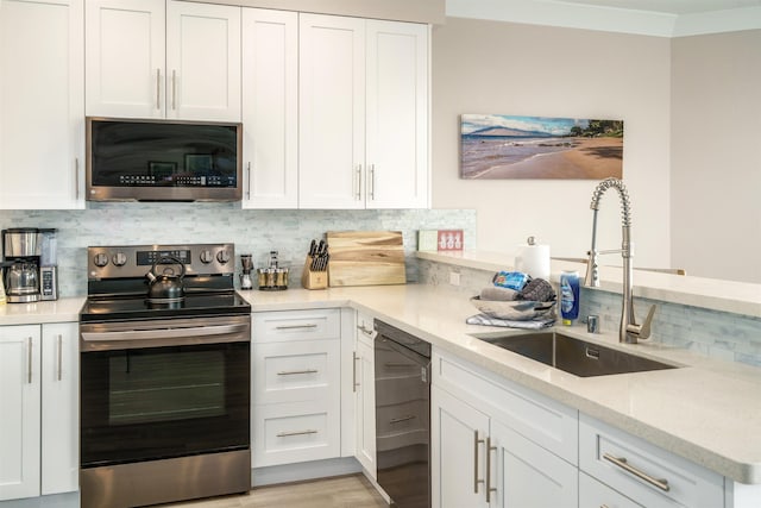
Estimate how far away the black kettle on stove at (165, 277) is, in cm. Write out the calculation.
Edges: (165, 256), (165, 303)
Physical span ≈ 21.9 cm
Span in pixels = 303 - 256 = 47 px
Focal length ≈ 720 px
Depth = focal length × physical span / span in pixels = 720 × 21.9 / 47 = 335.5 cm
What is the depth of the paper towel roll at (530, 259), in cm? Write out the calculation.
Edges: (533, 244), (533, 278)
Physical span ≈ 12.6 cm
Span in pixels = 278 - 244 = 34 px
Depth = focal length × physical span / span in pixels = 720 × 12.6 / 34 = 266.8 cm
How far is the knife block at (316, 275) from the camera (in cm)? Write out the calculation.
Edges: (315, 256), (315, 290)
Physical span ≈ 17.2 cm
Span in pixels = 290 - 256 = 34 px
Depth = focal length × physical span / span in pixels = 720 × 17.2 / 34 = 364.2 cm
